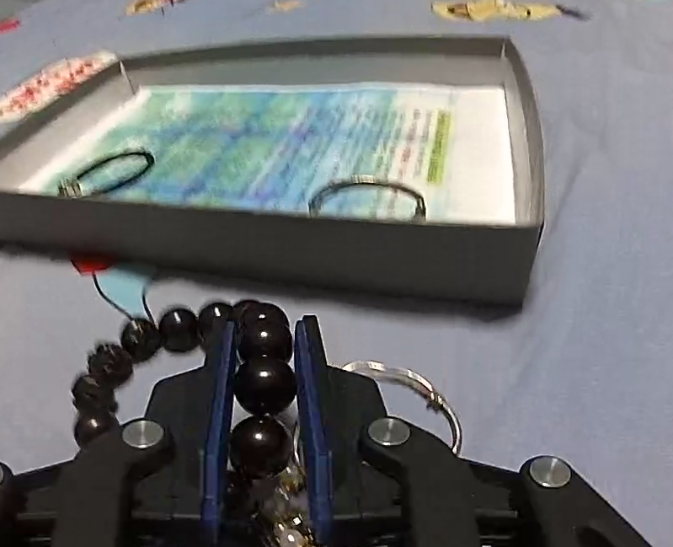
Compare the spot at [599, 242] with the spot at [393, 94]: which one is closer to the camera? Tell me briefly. It's the spot at [599, 242].
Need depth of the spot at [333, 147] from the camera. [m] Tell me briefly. The depth is 0.273 m.
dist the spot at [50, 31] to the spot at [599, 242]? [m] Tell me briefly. Roughly 0.745 m in a straight line.
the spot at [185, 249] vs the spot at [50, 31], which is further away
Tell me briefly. The spot at [50, 31] is deeper.
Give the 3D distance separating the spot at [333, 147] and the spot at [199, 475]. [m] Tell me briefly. Somewhere around 0.225 m.
